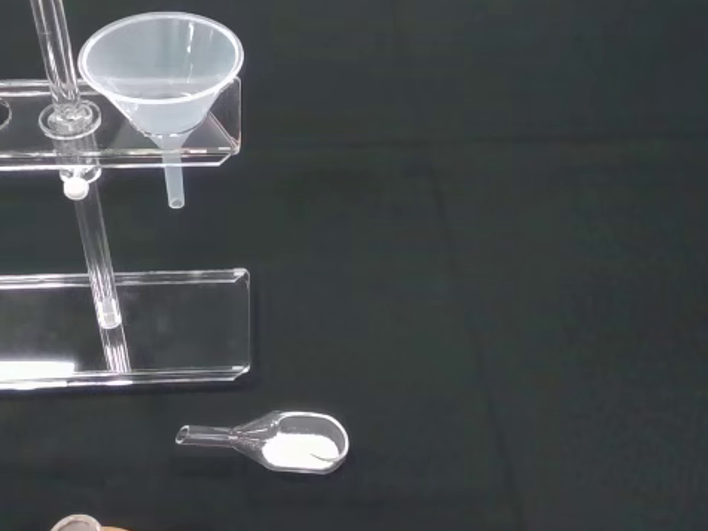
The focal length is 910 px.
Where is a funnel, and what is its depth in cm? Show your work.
Position in the image: (161, 72)
Edge pixels: (132, 124), (243, 49)
Size in the image = √((243 − 132)² + (124 − 49)²) = 134 px
Physical size ≈ 7.3 cm
Depth = focal length × physical size / size in the image = 910 × 7.3 / 134 = 49.6 cm
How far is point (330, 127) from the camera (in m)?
0.83
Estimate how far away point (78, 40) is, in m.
0.93
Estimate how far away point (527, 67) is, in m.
0.90
